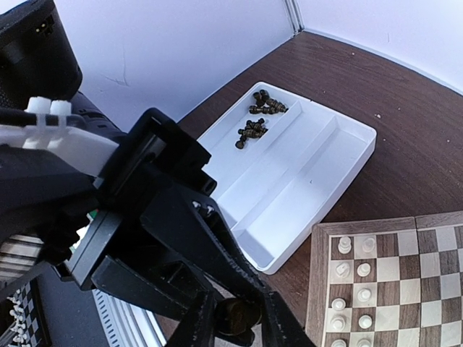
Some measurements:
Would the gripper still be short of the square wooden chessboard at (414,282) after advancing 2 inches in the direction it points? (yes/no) Yes
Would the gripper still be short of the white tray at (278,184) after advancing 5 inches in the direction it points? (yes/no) Yes
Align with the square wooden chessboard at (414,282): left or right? Right
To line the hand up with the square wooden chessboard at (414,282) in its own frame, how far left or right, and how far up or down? Right: 21.3 centimetres, then down: 12.3 centimetres
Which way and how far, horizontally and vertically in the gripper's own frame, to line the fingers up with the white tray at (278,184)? Right: 6.6 centimetres, then down: 8.4 centimetres
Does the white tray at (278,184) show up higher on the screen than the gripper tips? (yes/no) Yes
